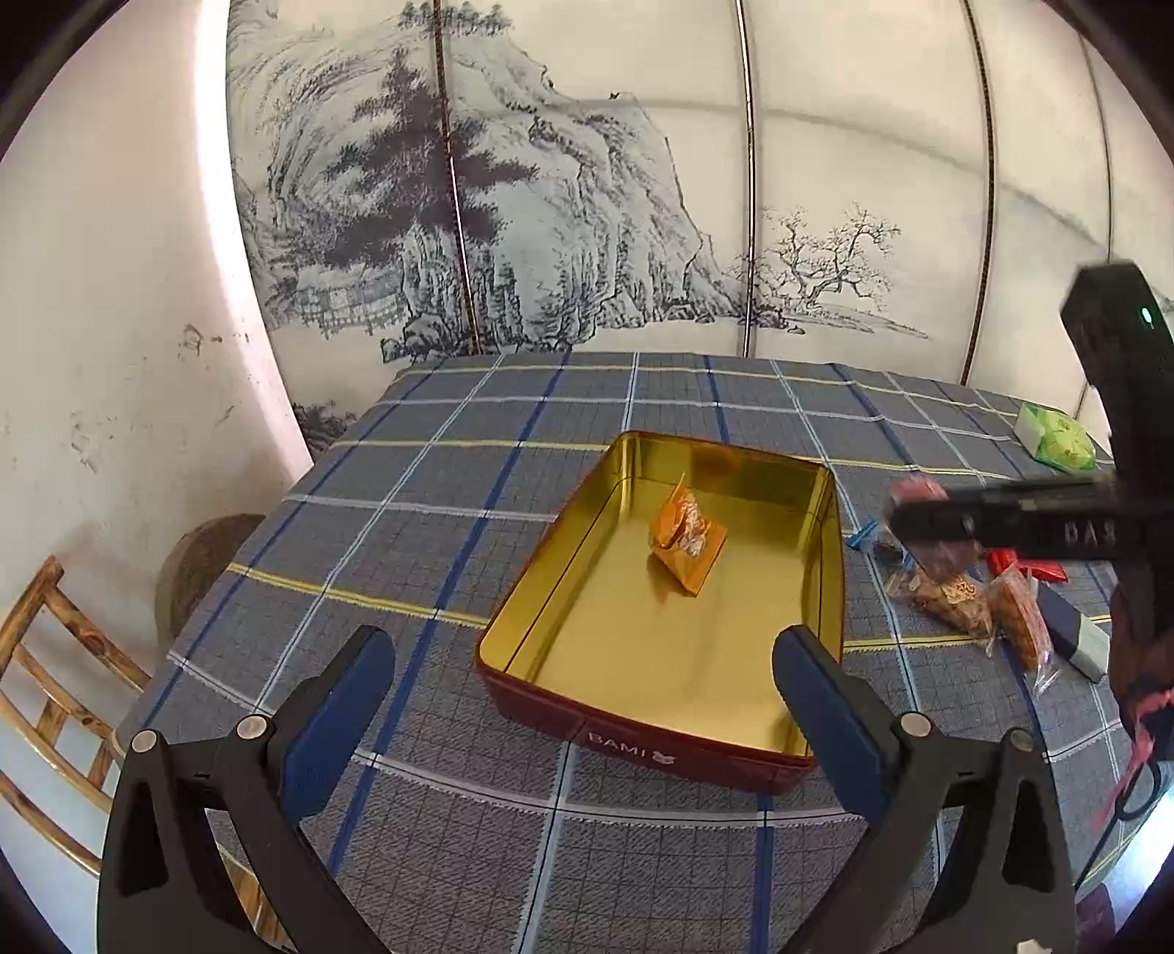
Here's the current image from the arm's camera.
camera depth of the orange packet - 29.8 cm
the orange packet_width - 5.6 cm
